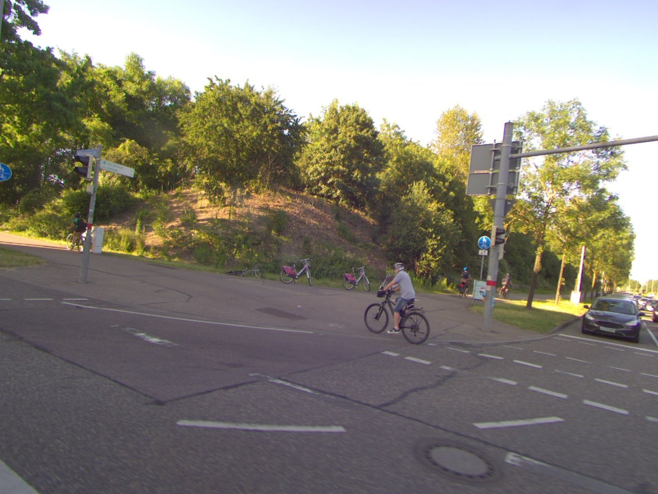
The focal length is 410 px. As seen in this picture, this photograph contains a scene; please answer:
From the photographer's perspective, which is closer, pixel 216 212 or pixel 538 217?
pixel 538 217

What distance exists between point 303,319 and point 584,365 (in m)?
6.47

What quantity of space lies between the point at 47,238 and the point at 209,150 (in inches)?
396

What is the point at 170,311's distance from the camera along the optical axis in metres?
9.01

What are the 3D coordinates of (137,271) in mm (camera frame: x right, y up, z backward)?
(-6703, -834, -14385)

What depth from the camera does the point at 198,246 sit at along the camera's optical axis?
21.8 meters

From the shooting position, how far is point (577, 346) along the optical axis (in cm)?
1155

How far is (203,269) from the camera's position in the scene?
57.5ft

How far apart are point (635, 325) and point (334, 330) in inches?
462

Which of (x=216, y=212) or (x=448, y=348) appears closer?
(x=448, y=348)

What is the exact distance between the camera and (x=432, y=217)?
28.7 m

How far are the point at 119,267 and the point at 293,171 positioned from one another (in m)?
15.5

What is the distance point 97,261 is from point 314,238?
1298 centimetres

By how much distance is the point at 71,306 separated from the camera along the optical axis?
26.0 ft

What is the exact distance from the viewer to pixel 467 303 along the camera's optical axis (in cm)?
2094

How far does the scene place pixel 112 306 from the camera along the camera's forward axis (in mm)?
8693

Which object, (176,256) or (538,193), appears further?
(176,256)

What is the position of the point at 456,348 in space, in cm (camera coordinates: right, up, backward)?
(290, -220, -909)

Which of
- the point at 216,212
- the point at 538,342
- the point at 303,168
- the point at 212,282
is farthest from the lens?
the point at 303,168

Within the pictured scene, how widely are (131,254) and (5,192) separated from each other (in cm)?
2177

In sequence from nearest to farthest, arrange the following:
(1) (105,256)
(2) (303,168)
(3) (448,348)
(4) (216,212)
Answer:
(3) (448,348) → (1) (105,256) → (4) (216,212) → (2) (303,168)

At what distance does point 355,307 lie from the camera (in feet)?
43.3

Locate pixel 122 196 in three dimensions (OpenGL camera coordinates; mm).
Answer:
(-13160, 3098, -26341)
